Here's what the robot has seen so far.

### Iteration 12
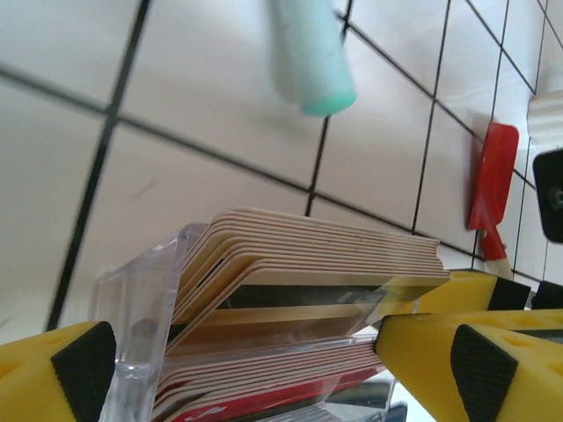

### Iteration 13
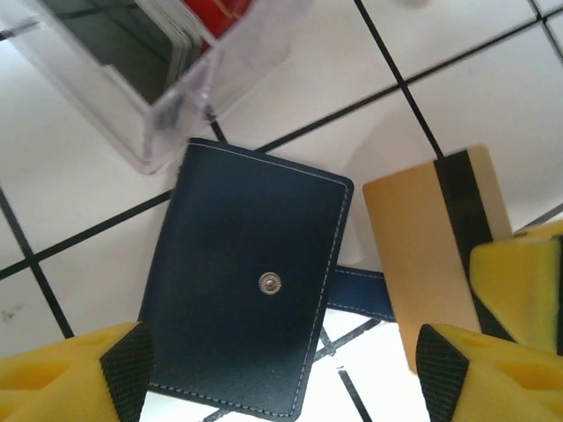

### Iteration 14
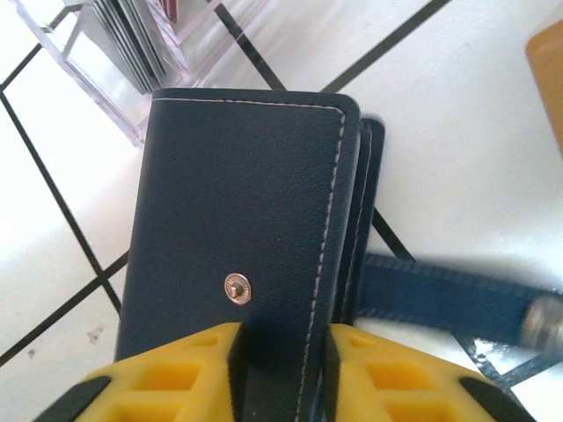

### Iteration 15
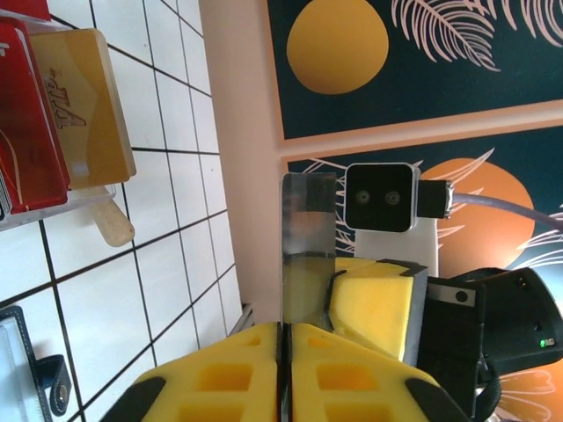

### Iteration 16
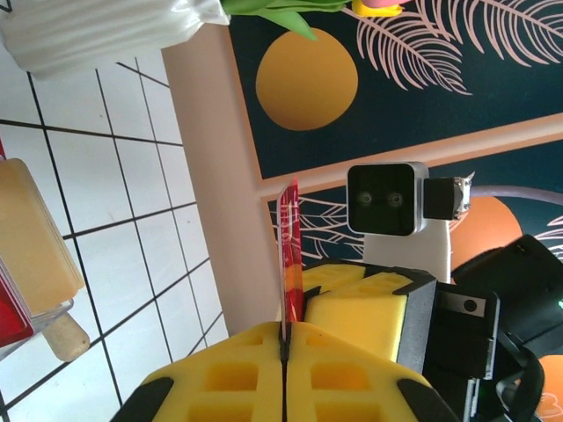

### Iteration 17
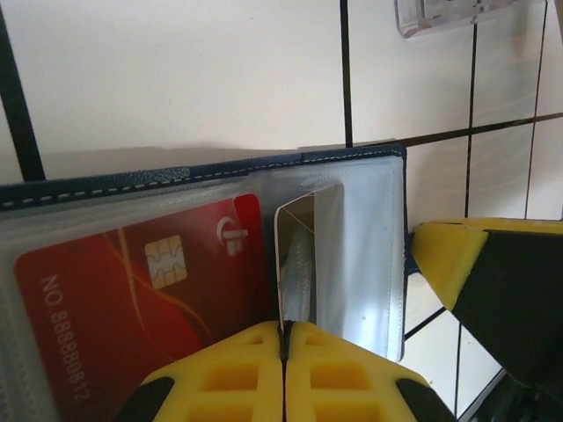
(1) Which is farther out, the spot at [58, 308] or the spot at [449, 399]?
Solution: The spot at [449, 399].
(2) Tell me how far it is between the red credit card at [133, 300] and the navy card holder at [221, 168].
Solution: 41 mm.
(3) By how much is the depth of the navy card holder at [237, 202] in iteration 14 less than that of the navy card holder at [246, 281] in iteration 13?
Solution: 59 mm.
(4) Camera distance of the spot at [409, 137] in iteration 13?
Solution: 182 mm.
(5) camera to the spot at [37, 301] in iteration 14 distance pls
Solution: 148 mm.
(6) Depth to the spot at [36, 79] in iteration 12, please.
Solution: 107 mm.
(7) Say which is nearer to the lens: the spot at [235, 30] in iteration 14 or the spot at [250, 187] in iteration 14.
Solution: The spot at [250, 187] in iteration 14.
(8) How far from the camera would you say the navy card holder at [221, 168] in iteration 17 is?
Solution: 97 mm.
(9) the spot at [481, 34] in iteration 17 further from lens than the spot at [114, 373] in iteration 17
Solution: Yes.
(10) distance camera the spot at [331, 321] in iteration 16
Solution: 122 mm.
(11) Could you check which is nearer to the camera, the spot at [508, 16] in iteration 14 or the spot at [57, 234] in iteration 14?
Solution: The spot at [508, 16] in iteration 14.
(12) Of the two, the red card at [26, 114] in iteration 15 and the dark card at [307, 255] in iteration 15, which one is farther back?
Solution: The red card.
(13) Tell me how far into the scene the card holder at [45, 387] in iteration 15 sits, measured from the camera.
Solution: 225 mm.
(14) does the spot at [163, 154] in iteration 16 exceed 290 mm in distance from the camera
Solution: Yes.
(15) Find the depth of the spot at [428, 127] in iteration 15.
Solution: 611 mm.
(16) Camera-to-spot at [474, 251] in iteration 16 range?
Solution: 581 mm.
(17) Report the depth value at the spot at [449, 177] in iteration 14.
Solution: 102 mm.
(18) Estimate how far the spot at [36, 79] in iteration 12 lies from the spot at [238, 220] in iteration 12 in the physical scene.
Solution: 85 mm.
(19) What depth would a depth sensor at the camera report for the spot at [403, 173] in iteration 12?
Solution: 231 mm.
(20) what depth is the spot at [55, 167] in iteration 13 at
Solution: 157 mm.
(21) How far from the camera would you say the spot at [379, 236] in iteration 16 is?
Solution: 208 mm.
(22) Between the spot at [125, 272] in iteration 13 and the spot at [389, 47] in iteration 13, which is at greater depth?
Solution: The spot at [389, 47] in iteration 13.
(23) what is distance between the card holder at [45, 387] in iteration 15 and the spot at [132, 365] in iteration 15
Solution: 104 mm.
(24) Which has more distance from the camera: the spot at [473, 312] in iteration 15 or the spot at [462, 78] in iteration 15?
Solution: The spot at [462, 78] in iteration 15.
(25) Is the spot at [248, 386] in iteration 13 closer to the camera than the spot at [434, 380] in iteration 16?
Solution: Yes.
